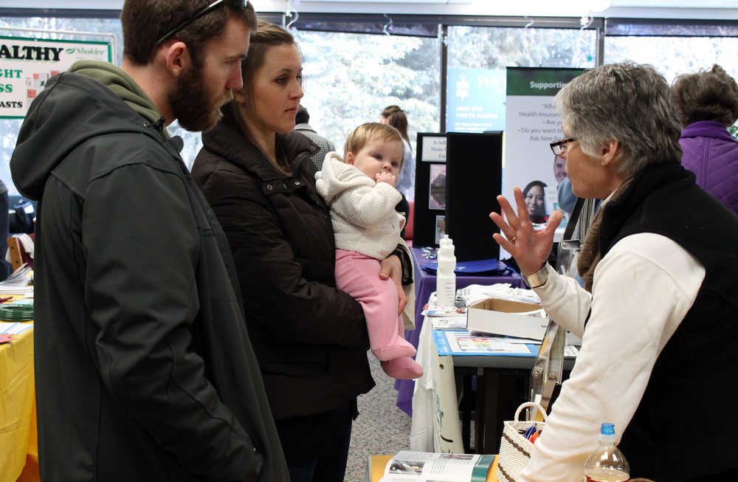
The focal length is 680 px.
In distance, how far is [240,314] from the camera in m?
1.12

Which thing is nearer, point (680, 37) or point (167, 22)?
point (167, 22)

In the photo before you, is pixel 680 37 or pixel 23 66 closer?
pixel 23 66

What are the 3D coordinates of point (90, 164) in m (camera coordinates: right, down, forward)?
(-0.39, -0.11, 0.95)

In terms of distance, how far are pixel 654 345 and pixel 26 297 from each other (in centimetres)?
268

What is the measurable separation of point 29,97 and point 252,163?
388cm

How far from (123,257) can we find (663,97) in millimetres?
1049

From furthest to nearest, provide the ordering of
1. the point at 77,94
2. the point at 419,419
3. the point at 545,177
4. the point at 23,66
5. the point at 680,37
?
the point at 680,37 > the point at 545,177 > the point at 23,66 > the point at 419,419 > the point at 77,94

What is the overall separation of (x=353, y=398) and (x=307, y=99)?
6.58m

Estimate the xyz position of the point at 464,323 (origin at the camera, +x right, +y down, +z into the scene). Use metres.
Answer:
(0.35, 0.31, 2.53)

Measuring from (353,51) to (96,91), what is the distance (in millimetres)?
7142

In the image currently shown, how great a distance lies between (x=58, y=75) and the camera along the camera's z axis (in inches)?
40.7

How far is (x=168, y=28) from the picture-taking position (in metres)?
1.07

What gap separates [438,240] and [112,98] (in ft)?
11.4

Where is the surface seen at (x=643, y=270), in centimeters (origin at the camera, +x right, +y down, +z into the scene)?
(46, 5, 116)

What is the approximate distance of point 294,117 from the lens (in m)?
1.61

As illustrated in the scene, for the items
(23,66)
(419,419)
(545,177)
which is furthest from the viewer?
(545,177)

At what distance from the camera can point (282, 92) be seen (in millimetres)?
1569

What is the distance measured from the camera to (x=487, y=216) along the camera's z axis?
3.72m

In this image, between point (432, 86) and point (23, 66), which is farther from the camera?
point (432, 86)

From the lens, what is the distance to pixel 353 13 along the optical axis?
25.5ft

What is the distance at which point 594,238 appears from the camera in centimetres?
145

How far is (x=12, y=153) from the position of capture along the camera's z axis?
1.05 meters
